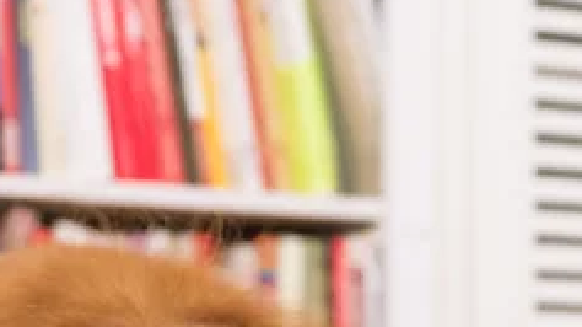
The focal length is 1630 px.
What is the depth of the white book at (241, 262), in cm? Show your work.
Edge pixels: (242, 240), (242, 286)
Actual size ~ 8.5 cm
Size in the image = 286 - 240 = 46 px
Depth = focal length * actual size / size in the image = 1630 * 8.5 / 46 = 301.2 cm
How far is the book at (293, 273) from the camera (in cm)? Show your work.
Edge pixels: (293, 235), (291, 312)
Actual size ~ 14.6 cm
Size in the image = sqrt((293 - 291)**2 + (312 - 235)**2) = 77 px
Depth = focal length * actual size / size in the image = 1630 * 14.6 / 77 = 309.1 cm
